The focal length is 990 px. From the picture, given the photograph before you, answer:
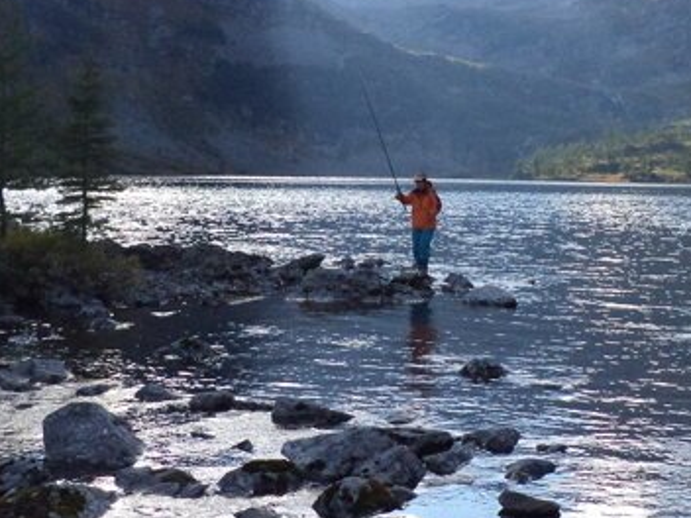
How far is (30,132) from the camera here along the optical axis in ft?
155

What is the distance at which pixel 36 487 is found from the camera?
15107 millimetres

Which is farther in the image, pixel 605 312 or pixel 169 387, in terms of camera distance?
pixel 605 312

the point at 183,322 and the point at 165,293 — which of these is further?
the point at 165,293

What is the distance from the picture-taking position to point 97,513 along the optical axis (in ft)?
48.5

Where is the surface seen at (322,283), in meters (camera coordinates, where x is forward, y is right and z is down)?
(44.61, -0.96, 1.11)

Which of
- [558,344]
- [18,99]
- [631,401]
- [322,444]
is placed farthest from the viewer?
[18,99]

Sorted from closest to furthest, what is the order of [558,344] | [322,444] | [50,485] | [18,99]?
[50,485] < [322,444] < [558,344] < [18,99]

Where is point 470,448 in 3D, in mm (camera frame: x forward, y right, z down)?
(18594, 2369, 3580)

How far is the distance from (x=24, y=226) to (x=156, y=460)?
29.8 metres

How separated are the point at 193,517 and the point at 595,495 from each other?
6275 millimetres

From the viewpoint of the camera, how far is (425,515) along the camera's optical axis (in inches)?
589

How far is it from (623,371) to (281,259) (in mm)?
32403

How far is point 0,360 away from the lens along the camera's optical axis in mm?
27858

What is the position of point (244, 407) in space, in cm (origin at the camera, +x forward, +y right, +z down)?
(2218, -220, 328)

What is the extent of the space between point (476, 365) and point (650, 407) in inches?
212

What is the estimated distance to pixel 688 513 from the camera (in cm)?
1472

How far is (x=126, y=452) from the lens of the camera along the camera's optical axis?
17.7 metres

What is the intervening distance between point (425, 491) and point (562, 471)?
103 inches

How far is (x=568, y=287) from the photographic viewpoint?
46.9m

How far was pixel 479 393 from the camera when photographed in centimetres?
2375

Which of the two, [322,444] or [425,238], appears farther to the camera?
[425,238]

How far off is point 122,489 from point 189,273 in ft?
104
